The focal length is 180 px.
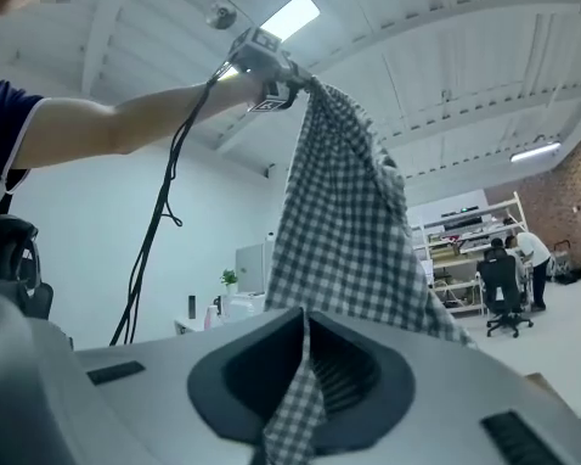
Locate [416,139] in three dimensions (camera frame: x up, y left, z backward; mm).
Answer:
(1254, -1692, -1970)

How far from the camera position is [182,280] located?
166.0 centimetres

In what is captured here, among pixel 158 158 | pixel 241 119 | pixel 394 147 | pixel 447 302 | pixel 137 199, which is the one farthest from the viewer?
pixel 447 302

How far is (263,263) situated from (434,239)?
3.10 m

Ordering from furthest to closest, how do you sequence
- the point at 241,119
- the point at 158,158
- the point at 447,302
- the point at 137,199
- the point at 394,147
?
1. the point at 447,302
2. the point at 394,147
3. the point at 241,119
4. the point at 158,158
5. the point at 137,199

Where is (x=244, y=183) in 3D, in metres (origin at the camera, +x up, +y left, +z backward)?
(0.694, 0.654, -2.520)

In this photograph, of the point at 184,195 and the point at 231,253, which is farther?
the point at 231,253

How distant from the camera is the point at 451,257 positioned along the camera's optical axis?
8.393ft

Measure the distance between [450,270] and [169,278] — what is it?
4.51m

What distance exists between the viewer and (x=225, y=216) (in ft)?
7.17

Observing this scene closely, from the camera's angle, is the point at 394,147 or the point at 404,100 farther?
the point at 394,147

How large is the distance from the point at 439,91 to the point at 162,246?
11.044ft

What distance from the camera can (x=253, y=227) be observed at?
250.2 cm

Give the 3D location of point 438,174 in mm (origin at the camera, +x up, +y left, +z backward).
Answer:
(1145, -2969, -2922)

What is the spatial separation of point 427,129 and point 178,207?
3.21m

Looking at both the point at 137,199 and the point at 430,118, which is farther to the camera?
the point at 430,118

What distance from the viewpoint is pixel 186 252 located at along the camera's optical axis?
1.75m

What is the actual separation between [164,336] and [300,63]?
2749 mm

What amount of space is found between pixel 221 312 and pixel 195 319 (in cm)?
41.9

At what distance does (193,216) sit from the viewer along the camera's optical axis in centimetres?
187.7

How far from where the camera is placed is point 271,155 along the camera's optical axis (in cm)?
266.8

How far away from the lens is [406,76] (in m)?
1.26

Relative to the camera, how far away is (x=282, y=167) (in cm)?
294.1
